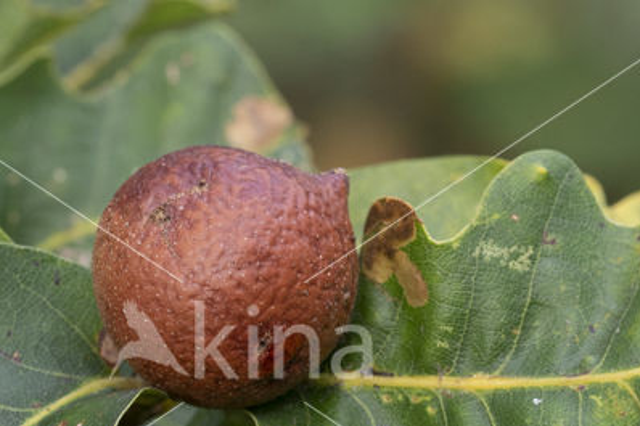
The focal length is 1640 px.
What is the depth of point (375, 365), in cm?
14.9
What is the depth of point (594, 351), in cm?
14.4
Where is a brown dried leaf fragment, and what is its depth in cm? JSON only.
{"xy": [389, 248], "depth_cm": 14.9}
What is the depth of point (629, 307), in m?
0.145
